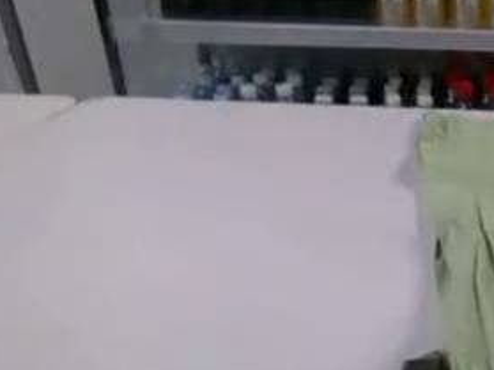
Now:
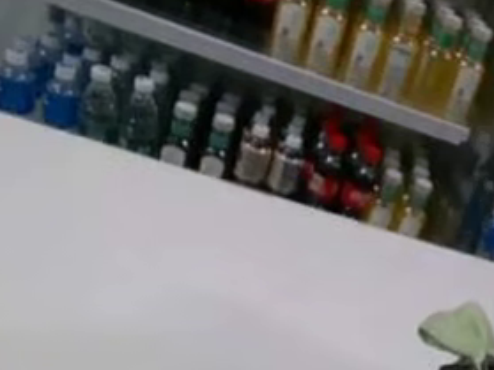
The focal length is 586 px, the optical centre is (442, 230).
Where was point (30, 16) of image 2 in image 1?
[185, 64]
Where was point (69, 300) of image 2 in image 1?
[247, 210]
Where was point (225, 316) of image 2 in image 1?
[380, 201]
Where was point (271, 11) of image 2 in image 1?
out of view
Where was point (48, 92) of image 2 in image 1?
hidden
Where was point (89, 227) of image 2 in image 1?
[251, 161]
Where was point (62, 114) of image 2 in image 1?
hidden
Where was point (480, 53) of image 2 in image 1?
out of view
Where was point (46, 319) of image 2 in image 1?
[232, 226]
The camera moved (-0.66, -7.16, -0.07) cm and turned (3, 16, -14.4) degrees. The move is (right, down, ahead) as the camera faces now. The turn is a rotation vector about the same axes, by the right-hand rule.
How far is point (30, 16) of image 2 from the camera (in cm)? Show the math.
In image 1: (185, 64)
Lens distortion: too large to triangulate
Depth by eye ≈ 122.3 cm
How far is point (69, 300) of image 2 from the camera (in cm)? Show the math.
In image 1: (247, 210)
Lens distortion: small
With the camera's turn undone = (247, 210) rotated by (-3, -16, 14.4) degrees = (53, 163)
Shift in y = 163 - 300 = -137 px
Pixels from centre = 163 - 230 = -67 px
Depth = (focal length × move down - pixels from centre × move ahead) / shift = (586 × (-7.16) - (-67) × (-0.07)) / (-137) = (-4195.76 - 4.69) / (-137) = -4200.45 / (-137) = 30.7 cm
